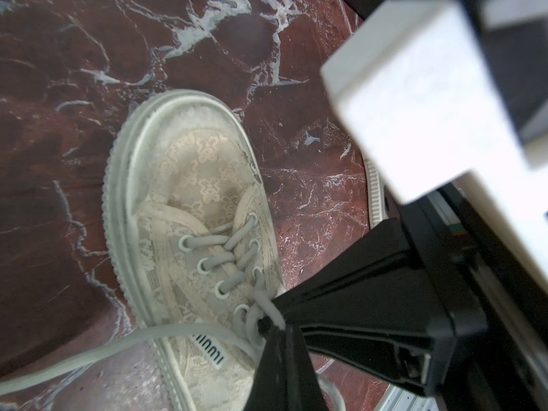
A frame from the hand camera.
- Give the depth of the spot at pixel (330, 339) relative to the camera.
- 4.4 inches.
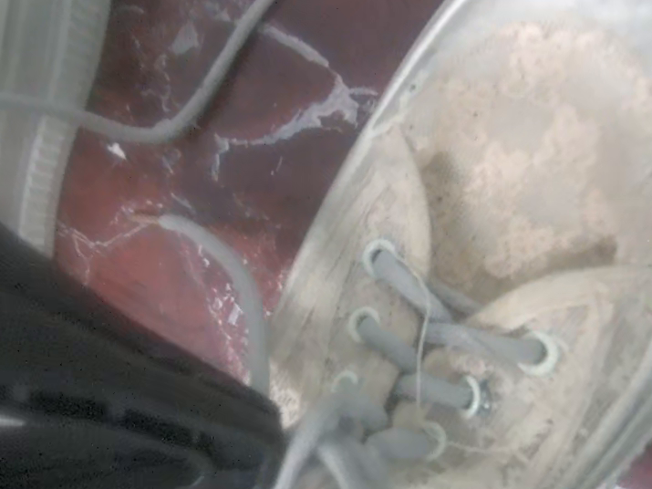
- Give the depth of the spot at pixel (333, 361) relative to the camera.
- 5.9 inches.
